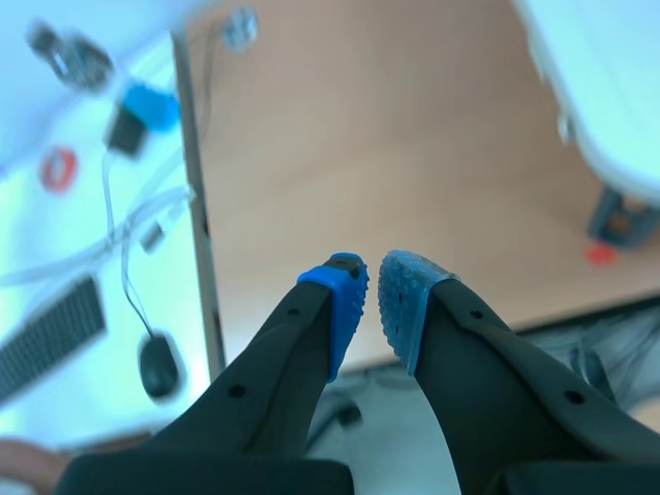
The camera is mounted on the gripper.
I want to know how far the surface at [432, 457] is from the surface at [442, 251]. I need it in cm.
about 80.3cm
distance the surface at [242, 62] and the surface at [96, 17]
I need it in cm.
about 29.6cm
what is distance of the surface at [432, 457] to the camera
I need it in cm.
about 105.1cm
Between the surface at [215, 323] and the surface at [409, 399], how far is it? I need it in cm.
about 69.8cm
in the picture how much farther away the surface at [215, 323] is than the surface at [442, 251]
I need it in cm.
about 13.6cm
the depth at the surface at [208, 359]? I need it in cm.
about 58.9cm
